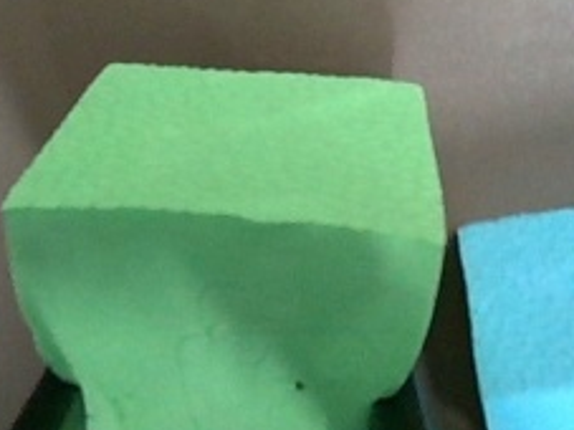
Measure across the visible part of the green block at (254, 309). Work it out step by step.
Actual span: about 5.8 cm
Endpoints: (17, 283), (426, 329)
Span in pixels = sqrt((426 - 17)^2 + (329 - 283)^2) = 412 px
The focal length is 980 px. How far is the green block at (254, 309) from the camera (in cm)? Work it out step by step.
Distance = focal length * actual span / span in pixels = 980 * 5.8 / 412 = 13.8 cm
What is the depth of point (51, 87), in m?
0.21
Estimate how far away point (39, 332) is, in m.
0.14
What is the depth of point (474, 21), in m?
0.20
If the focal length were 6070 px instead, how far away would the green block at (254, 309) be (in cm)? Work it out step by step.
Distance = focal length * actual span / span in pixels = 6070 * 5.8 / 412 = 85.5 cm
